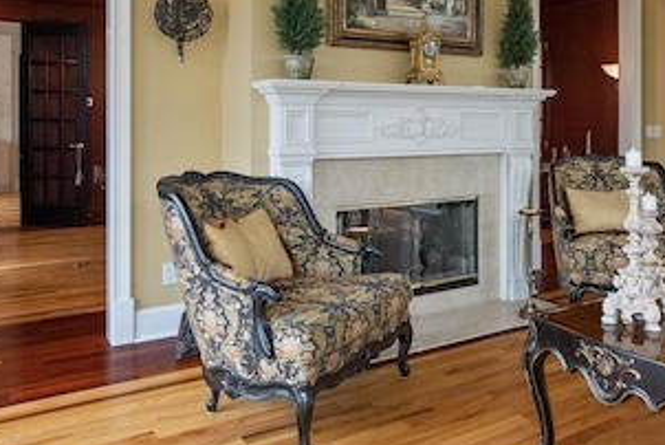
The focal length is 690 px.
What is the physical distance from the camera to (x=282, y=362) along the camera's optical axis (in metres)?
2.68

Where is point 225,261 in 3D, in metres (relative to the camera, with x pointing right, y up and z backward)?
(-0.42, -0.14, -2.98)

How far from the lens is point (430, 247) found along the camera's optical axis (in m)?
4.45

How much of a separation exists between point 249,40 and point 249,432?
6.44ft

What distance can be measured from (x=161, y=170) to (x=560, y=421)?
252 centimetres

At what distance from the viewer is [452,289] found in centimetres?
446

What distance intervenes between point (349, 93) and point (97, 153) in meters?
5.66

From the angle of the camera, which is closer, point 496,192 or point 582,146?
point 496,192

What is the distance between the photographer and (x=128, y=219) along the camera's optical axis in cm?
402

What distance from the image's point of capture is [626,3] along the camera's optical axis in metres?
5.94

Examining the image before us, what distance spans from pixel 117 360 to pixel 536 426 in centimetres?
217

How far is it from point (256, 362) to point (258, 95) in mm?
1561

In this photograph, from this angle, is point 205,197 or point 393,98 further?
point 393,98

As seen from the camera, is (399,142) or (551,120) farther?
(551,120)

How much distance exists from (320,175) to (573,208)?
1.59 meters

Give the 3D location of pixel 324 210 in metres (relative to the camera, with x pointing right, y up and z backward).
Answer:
(-0.03, 0.08, -3.95)

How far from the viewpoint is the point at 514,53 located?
4365 millimetres

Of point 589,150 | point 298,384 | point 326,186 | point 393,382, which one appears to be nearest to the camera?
point 298,384

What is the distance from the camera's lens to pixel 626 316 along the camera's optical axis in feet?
7.63

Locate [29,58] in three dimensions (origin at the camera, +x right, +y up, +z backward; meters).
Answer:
(-3.47, 1.96, -8.53)

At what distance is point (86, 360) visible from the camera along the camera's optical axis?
3863 mm

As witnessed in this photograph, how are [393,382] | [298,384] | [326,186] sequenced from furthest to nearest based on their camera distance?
1. [326,186]
2. [393,382]
3. [298,384]

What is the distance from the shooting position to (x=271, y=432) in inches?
113
